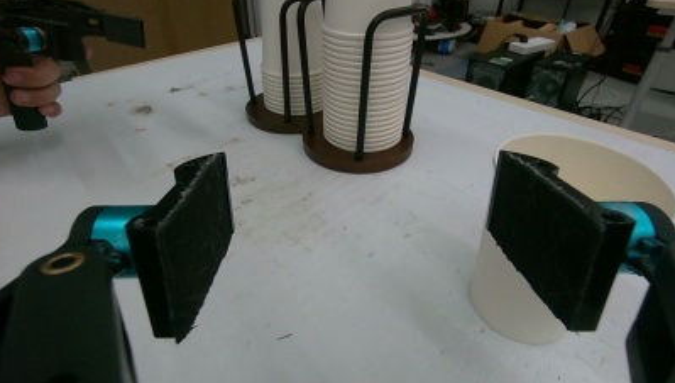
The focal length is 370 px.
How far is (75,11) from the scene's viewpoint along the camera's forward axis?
0.30 metres

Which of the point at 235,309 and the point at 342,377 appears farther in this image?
the point at 235,309

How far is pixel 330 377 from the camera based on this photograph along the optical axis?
0.589ft

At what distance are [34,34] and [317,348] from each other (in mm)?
280

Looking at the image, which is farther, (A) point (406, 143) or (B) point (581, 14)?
(B) point (581, 14)

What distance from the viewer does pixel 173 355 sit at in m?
0.19

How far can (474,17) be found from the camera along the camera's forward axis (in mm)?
3097

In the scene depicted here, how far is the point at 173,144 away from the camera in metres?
0.37

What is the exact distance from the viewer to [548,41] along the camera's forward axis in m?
1.72

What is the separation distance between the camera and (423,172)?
0.33 meters

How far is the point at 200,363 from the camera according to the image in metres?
0.18

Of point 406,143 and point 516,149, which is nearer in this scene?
point 516,149

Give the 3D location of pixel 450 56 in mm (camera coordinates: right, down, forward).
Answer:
(858, -1021, 2806)

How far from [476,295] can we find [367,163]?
0.15m

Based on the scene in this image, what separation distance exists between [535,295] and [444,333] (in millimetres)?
52

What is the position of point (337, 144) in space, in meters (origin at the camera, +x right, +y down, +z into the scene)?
(0.000, -0.042, 0.337)

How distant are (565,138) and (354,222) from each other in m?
0.14

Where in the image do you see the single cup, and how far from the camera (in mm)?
[513,305], 187 mm
